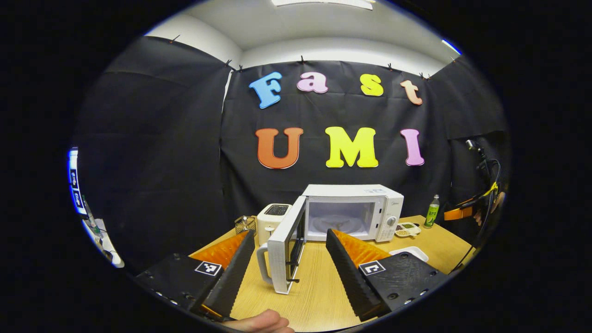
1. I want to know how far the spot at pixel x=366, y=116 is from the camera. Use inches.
33.5 in.
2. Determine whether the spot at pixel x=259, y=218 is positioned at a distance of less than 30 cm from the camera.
nope
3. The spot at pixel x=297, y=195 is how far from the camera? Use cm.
Its depth is about 90.8 cm.
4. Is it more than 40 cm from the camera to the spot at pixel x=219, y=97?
yep
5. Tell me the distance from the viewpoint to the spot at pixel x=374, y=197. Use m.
Looks like 0.486 m.
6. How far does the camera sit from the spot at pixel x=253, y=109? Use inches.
I'd estimate 37.7 in.
